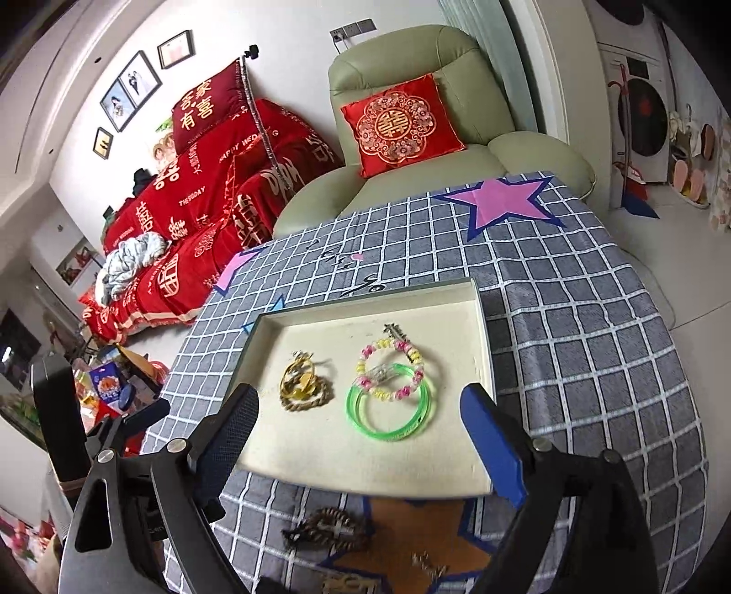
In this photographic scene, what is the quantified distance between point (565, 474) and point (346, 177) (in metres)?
1.072

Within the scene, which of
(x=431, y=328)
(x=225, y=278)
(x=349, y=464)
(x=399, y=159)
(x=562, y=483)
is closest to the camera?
(x=562, y=483)

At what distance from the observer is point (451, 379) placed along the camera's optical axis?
248mm

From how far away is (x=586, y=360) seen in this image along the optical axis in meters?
0.197

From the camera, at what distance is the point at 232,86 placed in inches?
44.99

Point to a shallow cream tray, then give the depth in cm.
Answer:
[457, 466], 19.3 cm

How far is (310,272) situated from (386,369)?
0.815 ft

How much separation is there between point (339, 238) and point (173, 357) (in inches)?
63.95

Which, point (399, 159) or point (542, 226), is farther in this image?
point (399, 159)

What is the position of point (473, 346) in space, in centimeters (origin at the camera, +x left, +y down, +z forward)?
(-11.4, 3.4, 26.1)

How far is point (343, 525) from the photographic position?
0.628ft

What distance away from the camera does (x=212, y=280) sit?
126.4 centimetres

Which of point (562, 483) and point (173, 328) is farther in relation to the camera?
point (173, 328)

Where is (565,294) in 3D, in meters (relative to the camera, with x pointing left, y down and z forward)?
(-0.228, -0.019, 0.247)

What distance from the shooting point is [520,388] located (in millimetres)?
214

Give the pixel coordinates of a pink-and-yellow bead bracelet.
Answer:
[391,368]

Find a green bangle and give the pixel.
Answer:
(393, 418)

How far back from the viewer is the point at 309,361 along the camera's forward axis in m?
0.319

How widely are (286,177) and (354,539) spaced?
123.3cm

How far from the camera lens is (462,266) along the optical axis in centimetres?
33.7
